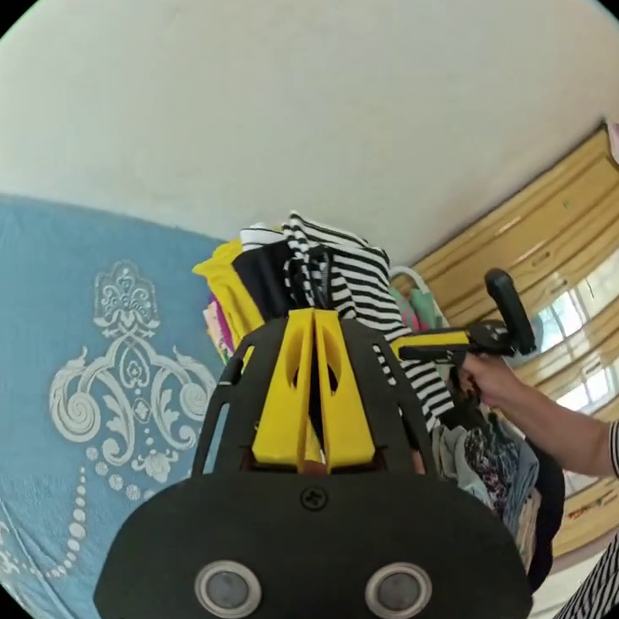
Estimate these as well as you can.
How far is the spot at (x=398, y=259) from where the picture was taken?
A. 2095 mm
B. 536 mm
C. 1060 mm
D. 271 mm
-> C
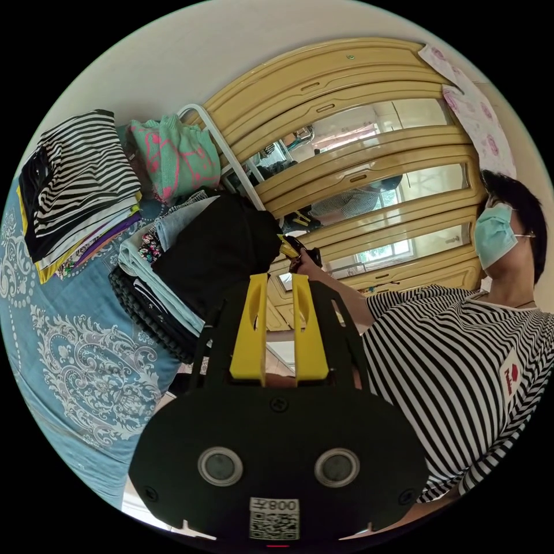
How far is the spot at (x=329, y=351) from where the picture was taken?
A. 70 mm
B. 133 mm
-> A
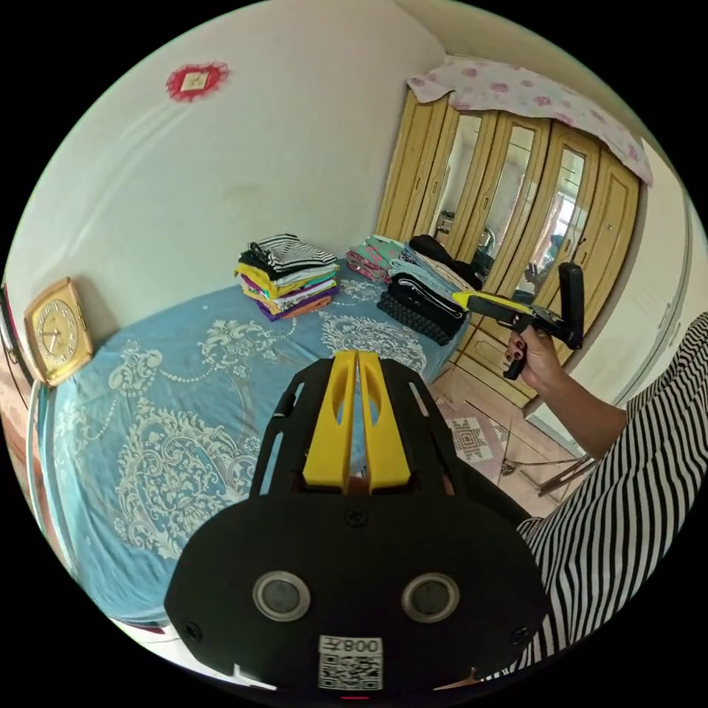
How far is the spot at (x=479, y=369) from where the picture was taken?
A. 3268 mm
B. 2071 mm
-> B
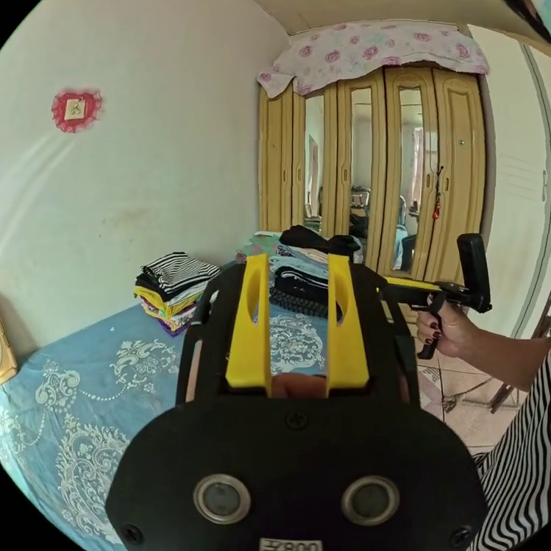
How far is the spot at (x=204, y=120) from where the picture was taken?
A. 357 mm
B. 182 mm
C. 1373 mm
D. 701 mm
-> C
